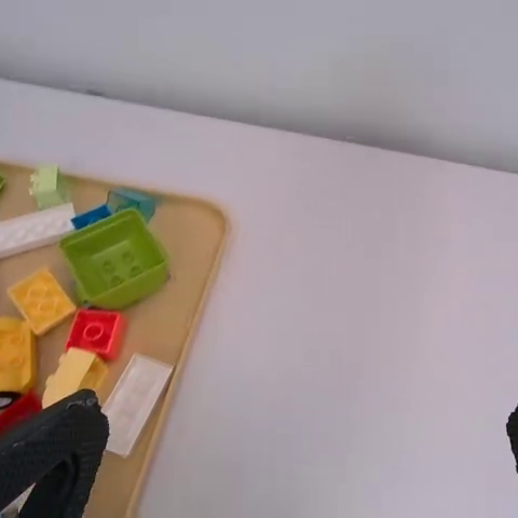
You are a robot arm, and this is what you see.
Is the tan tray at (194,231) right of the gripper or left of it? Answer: left
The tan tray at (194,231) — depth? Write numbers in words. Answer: three hundred eighty-seven millimetres
